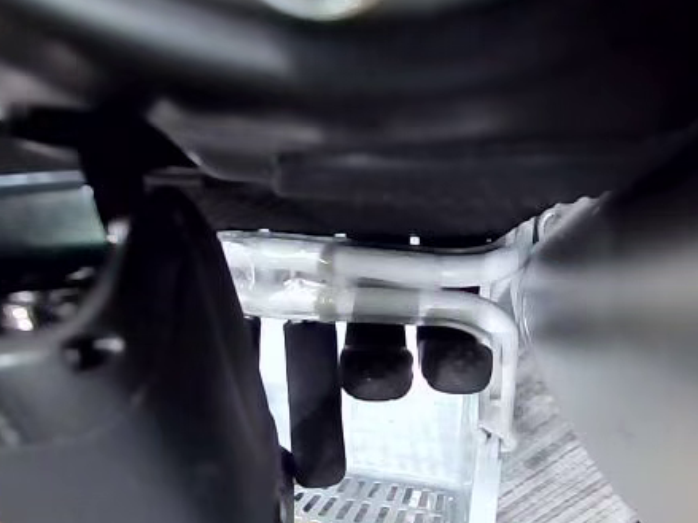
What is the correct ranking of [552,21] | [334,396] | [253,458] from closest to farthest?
[552,21] < [253,458] < [334,396]

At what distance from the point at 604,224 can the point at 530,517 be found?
0.697 metres

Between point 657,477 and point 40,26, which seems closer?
point 40,26

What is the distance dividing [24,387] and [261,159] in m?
0.033

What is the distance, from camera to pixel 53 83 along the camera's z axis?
0.169 feet

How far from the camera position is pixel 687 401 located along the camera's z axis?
0.062 meters

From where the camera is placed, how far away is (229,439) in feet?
0.206

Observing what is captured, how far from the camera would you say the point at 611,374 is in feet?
0.250

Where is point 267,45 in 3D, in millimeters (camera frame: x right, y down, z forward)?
(-7, -20, 48)

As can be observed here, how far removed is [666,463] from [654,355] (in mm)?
17

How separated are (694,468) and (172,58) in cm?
8.1

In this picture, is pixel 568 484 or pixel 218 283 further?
pixel 568 484

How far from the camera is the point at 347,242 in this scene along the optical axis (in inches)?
3.41

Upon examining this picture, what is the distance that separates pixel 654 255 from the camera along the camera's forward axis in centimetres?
6.8

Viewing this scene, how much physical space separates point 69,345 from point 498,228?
5.6cm

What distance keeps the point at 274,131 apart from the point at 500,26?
2.5cm

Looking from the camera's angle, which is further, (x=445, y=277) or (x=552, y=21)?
(x=445, y=277)

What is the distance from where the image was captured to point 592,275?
0.082 m

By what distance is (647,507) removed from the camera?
0.073 metres

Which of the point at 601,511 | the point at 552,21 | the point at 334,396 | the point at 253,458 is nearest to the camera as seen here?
the point at 552,21

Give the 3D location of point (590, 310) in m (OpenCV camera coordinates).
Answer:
(0.043, 0.009, 0.082)

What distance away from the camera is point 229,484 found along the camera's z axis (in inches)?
2.49

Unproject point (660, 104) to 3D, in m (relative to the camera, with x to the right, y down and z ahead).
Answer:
(0.034, -0.017, 0.051)
